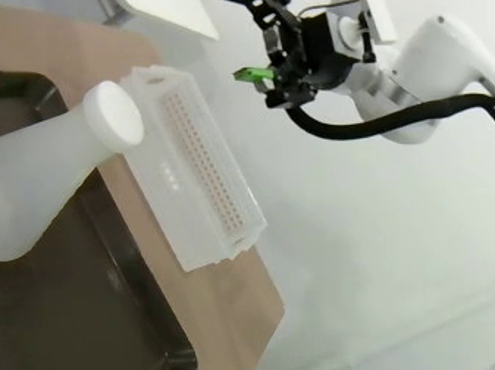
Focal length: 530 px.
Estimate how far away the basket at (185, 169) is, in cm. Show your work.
Physical span ≈ 28.2 cm
Edge pixels: (135, 70), (230, 257)
Span in the image = √((230 − 135)² + (257 − 70)²) = 210 px
Depth = focal length × physical span / span in the image = 530 × 28.2 / 210 = 71.2 cm
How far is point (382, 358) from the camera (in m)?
1.748
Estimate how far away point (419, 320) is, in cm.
166.7
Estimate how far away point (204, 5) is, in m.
1.354
